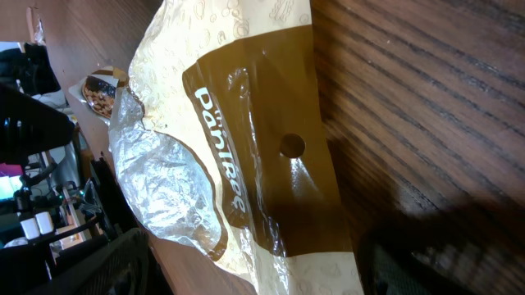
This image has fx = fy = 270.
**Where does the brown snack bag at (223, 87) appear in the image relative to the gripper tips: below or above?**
above

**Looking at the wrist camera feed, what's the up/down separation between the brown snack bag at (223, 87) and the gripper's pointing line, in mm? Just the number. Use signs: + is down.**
-50

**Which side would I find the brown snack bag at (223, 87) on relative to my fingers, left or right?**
left

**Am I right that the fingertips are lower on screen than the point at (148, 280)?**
no

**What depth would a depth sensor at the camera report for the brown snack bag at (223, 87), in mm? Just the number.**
101

